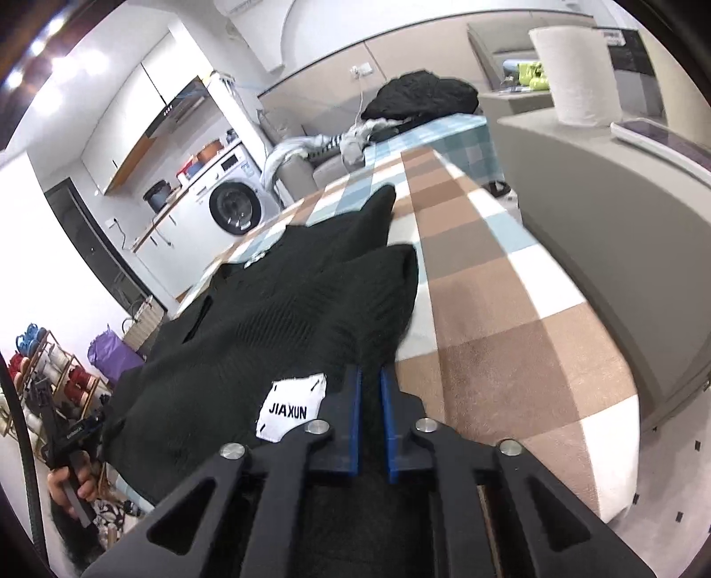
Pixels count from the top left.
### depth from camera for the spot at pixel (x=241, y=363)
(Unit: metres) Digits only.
0.23

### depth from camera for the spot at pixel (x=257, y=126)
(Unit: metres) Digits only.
1.92

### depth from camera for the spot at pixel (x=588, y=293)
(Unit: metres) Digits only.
0.24

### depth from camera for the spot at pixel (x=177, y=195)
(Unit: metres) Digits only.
2.25

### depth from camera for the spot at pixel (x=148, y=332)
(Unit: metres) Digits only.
1.47

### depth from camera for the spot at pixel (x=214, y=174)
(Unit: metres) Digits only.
2.14

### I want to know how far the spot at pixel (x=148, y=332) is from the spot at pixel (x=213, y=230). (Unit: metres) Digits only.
1.48

